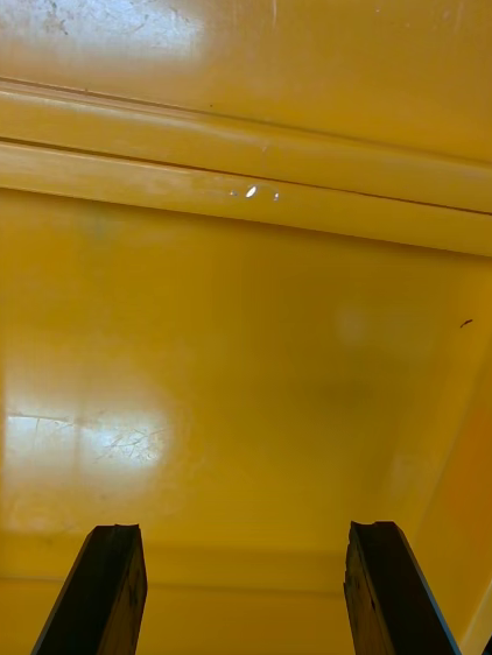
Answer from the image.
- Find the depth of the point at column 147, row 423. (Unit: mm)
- 271 millimetres or so.
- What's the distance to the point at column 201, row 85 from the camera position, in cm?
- Depth: 20 centimetres.
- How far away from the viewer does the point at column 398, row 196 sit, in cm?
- Its depth is about 16 centimetres.
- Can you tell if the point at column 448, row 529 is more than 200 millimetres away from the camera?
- yes
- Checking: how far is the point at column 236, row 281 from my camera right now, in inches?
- The depth is 9 inches.
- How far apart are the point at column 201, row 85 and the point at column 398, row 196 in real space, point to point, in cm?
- Just about 10 centimetres.
